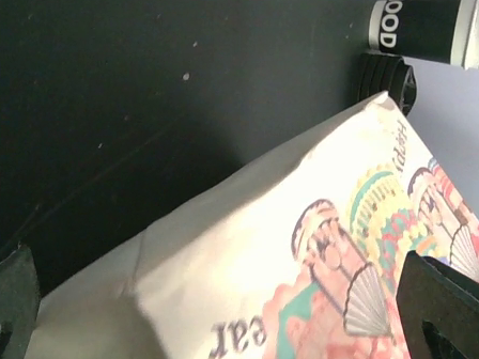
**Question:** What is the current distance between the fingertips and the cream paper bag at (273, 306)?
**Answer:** about 0.022 metres

